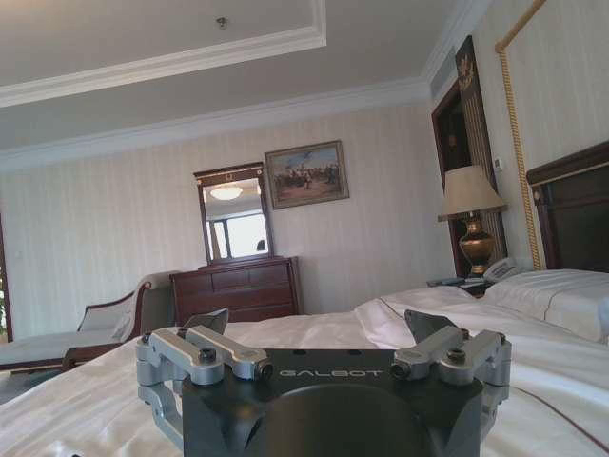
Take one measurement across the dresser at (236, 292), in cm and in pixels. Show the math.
Physical size ≈ 111.6 cm
Edge pixels: (175, 300), (297, 285)
Size in pixels = sqrt((297 - 175)^2 + (300 - 285)^2) = 123 px
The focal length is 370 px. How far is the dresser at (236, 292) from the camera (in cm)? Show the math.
Distance from the camera = focal length * physical size / size in pixels = 370 * 111.6 / 123 = 335.7 cm
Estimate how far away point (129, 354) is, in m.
1.472
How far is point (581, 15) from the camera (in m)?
1.477
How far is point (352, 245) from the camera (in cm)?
364.4
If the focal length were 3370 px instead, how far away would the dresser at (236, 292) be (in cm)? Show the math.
Distance from the camera = focal length * physical size / size in pixels = 3370 * 111.6 / 123 = 3057.7 cm
